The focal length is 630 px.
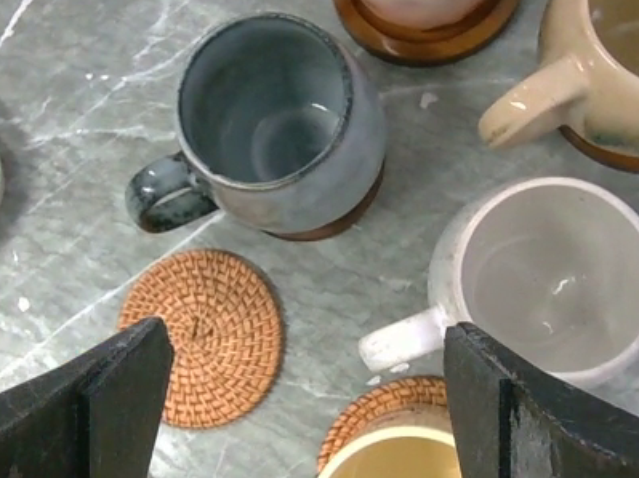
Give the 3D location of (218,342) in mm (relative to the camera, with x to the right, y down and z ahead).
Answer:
(-56, 57, 347)

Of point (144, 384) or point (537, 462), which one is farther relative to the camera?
point (144, 384)

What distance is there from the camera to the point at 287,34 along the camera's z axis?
28.5 cm

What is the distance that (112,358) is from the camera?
0.115 meters

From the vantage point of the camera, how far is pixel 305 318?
0.346 metres

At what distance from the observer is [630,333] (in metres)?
0.237

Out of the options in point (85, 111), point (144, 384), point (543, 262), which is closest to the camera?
point (144, 384)

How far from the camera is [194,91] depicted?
0.947ft

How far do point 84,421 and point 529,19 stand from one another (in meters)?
0.329

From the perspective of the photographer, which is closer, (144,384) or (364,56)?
(144,384)

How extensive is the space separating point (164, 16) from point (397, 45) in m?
0.148

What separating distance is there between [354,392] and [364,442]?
103 millimetres

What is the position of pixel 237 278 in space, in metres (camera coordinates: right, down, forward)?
(-0.045, 0.022, 0.351)

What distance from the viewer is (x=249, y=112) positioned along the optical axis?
0.341 meters

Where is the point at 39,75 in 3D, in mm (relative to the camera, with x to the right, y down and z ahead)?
(-177, -103, 401)

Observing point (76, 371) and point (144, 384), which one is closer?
point (76, 371)

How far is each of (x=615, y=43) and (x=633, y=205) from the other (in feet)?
0.270

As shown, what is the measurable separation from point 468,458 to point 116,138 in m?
0.321

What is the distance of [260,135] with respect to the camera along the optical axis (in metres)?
0.351

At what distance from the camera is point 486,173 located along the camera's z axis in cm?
34.0

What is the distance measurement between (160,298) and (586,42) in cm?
25.1

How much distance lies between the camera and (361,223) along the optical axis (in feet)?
1.143

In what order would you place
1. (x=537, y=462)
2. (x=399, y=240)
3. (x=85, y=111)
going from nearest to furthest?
(x=537, y=462) → (x=399, y=240) → (x=85, y=111)
